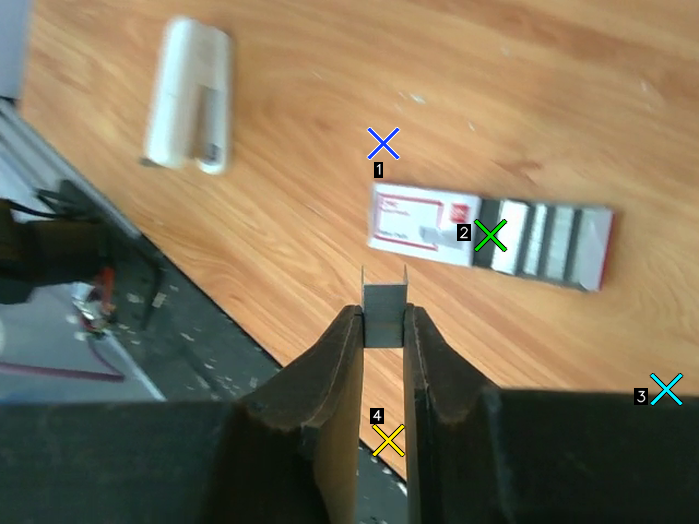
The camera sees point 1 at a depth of 28.3 centimeters.
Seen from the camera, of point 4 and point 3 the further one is point 4.
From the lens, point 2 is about 23.7 centimeters away.
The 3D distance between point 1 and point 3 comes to 19.6 centimeters.
